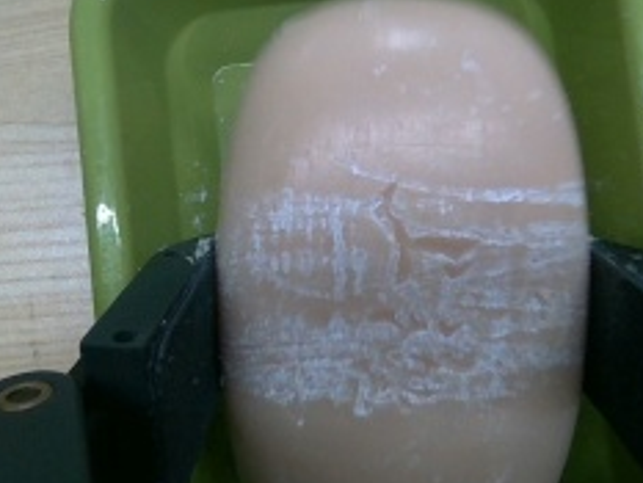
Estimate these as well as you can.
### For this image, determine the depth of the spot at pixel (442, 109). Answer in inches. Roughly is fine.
In this image, the depth of the spot at pixel (442, 109) is roughly 3 inches.

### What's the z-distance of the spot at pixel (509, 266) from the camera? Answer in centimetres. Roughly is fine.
The depth of the spot at pixel (509, 266) is 7 centimetres.

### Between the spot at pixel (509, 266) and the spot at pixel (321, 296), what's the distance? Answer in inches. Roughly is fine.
The spot at pixel (509, 266) and the spot at pixel (321, 296) are 1 inch apart.

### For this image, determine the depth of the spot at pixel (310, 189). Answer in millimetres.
The spot at pixel (310, 189) lies at roughly 71 millimetres from the camera.

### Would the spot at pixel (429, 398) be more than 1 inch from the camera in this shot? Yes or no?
Yes.

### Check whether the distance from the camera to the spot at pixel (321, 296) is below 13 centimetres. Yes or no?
Yes.

